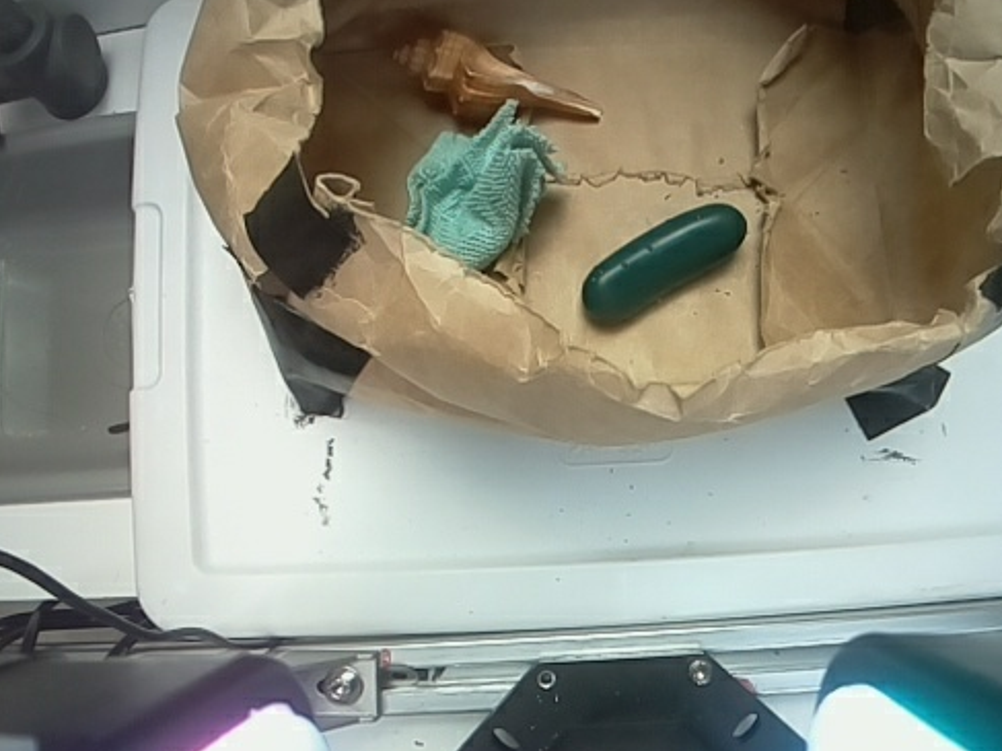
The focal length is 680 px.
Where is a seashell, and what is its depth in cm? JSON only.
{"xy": [480, 81], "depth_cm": 26.6}
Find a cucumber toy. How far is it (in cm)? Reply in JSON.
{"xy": [665, 264], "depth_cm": 26.9}
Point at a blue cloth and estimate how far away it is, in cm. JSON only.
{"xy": [480, 186], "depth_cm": 26.2}
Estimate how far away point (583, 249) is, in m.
0.286
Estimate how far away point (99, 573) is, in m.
0.288
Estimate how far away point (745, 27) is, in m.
0.287
